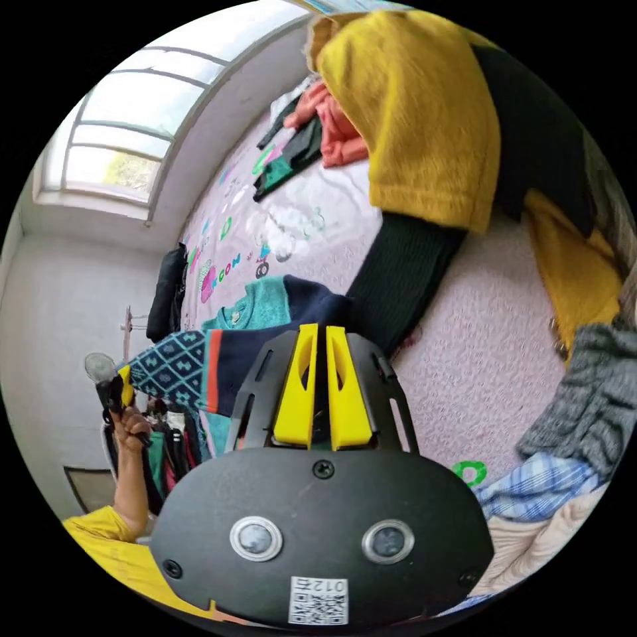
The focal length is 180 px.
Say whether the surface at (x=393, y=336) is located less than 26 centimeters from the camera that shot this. Yes.
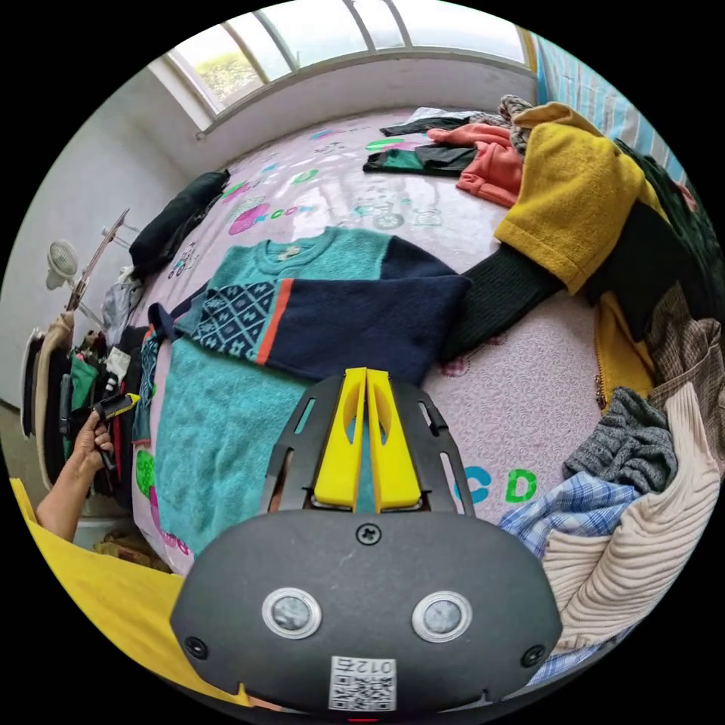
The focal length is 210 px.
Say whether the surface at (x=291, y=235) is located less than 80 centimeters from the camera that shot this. Yes.
